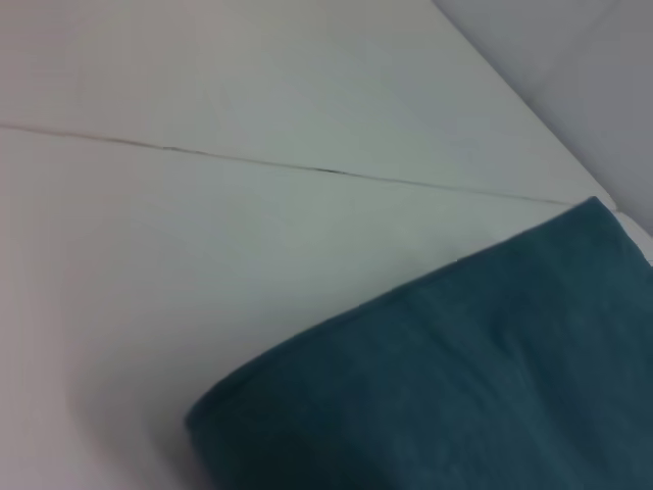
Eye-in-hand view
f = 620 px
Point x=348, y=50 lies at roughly 57 centimeters from the camera.
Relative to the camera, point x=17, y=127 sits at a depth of 27 centimeters.
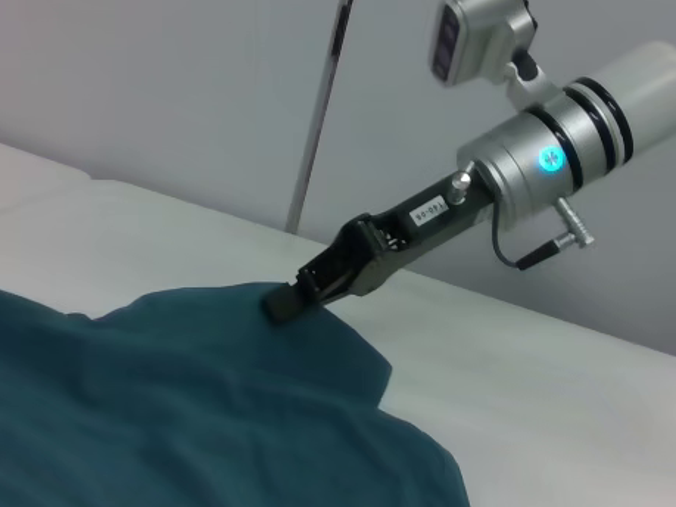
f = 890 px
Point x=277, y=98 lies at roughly 77 centimeters from the camera.
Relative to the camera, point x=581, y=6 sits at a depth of 69 centimeters.
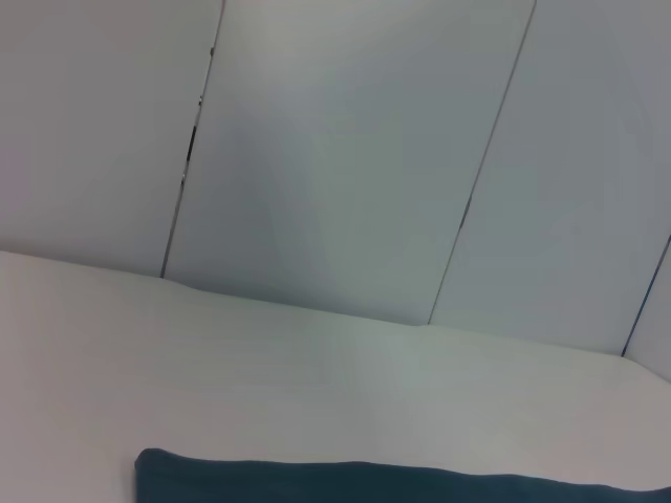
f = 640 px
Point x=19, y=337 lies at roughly 57 centimeters from the camera.
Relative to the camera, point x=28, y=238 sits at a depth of 75 centimeters.
